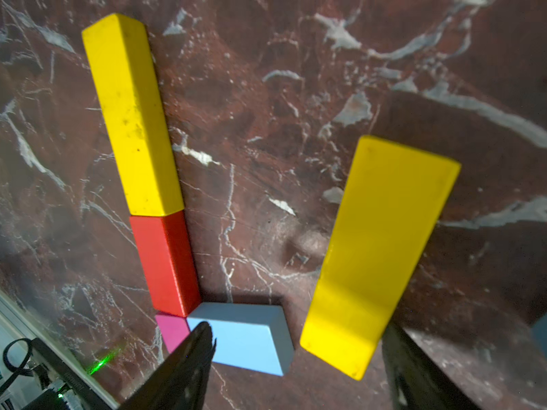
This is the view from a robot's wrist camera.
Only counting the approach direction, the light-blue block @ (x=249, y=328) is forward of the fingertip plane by 16 millimeters.
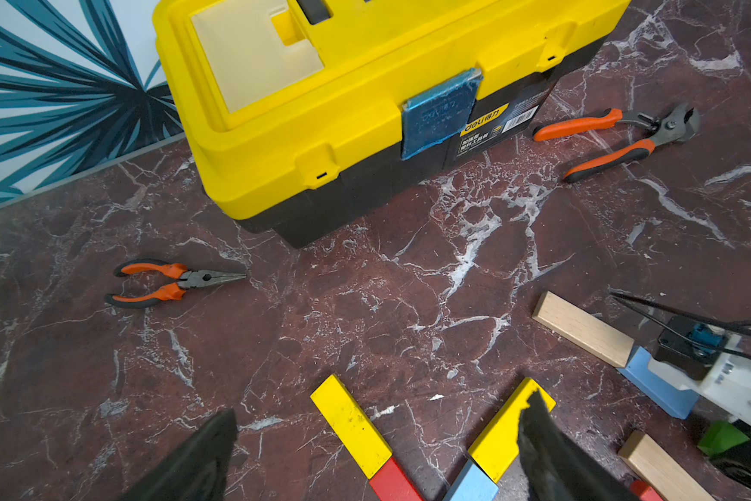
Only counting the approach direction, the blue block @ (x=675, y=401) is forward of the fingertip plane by 122 millimeters.
